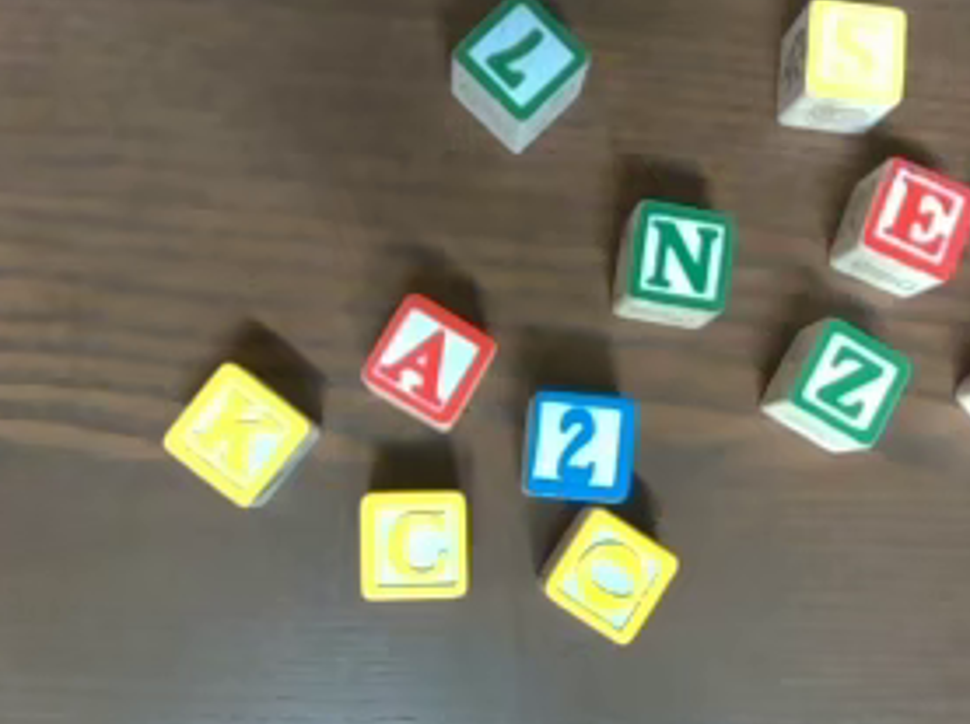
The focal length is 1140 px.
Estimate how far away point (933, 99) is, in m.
0.376
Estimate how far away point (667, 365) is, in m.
0.363
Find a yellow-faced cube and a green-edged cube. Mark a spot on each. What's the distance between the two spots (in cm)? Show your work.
Yellow-faced cube: pixel (243, 435), depth ≈ 31.8 cm
Green-edged cube: pixel (523, 61), depth ≈ 33.2 cm
Offset in the image plane ≈ 13.4 cm
Depth offset = 33.2 - 31.8 = 1.4 cm
Distance = √(offset in the image plane² + depth offset²) = √(13.4² + 1.4²) = 13.5 cm
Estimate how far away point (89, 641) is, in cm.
34.1
